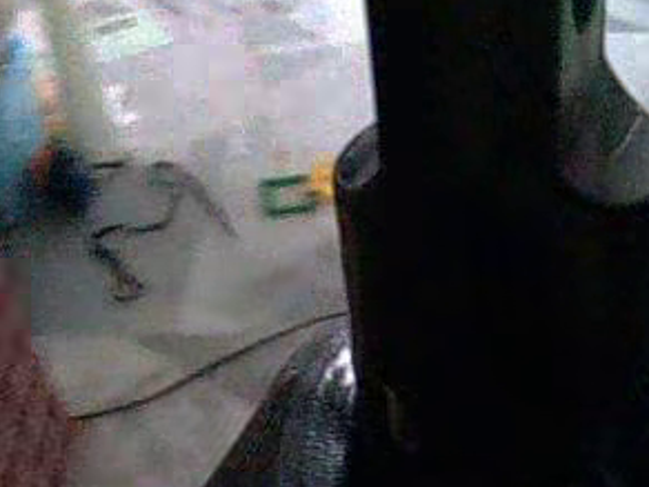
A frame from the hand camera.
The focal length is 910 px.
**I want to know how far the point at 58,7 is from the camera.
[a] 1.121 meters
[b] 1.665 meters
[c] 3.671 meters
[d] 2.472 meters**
[a] 1.121 meters

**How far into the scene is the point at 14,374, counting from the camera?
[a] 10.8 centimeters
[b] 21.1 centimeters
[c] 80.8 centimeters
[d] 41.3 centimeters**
[c] 80.8 centimeters

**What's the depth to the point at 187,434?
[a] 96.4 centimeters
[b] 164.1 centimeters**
[a] 96.4 centimeters

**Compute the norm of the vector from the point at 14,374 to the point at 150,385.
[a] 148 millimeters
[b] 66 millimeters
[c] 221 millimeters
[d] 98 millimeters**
[c] 221 millimeters

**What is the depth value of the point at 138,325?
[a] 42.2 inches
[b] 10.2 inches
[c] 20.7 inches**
[a] 42.2 inches

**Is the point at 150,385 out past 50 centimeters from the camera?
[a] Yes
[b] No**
[a] Yes

